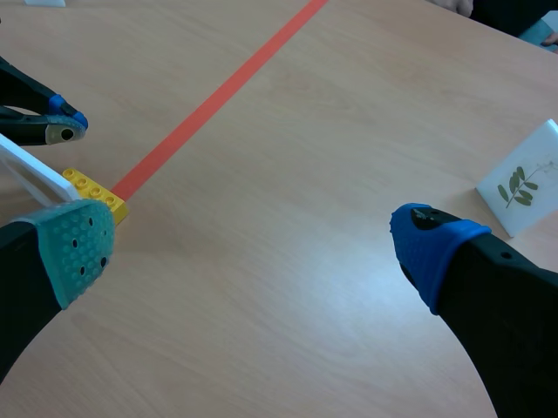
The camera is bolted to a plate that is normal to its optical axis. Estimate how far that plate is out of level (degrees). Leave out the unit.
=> 28
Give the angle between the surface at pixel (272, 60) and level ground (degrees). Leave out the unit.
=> 0
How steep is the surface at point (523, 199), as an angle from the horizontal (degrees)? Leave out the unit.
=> 84
